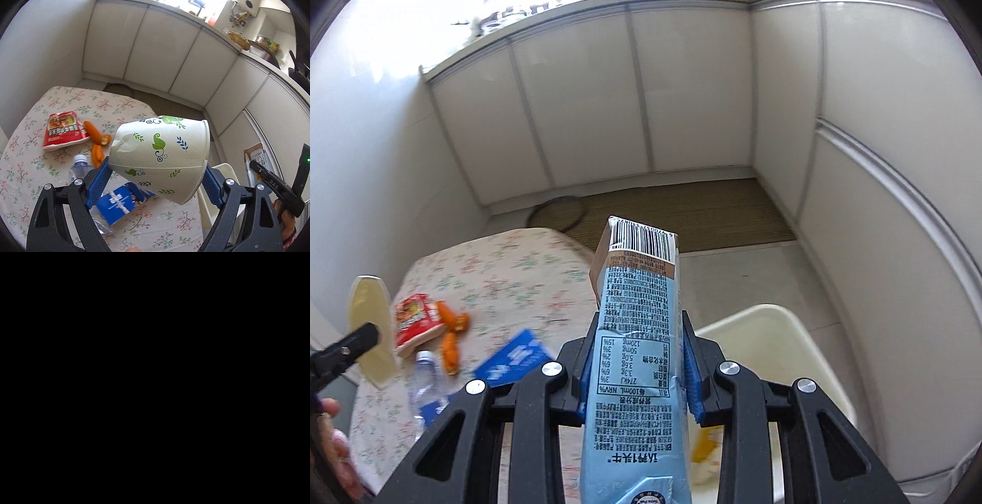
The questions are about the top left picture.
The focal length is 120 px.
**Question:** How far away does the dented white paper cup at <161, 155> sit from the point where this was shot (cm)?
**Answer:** Roughly 9.0 centimetres from the viewpoint.

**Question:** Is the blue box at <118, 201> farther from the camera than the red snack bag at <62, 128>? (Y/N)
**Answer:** N

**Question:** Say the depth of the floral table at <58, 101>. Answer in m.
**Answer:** It's roughly 0.318 metres from the lens.

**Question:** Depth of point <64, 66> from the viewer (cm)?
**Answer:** The camera is 54.1 centimetres from point <64, 66>.

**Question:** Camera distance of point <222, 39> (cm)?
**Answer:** Roughly 60.7 centimetres from the viewpoint.

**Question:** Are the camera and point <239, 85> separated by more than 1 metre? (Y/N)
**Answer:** N

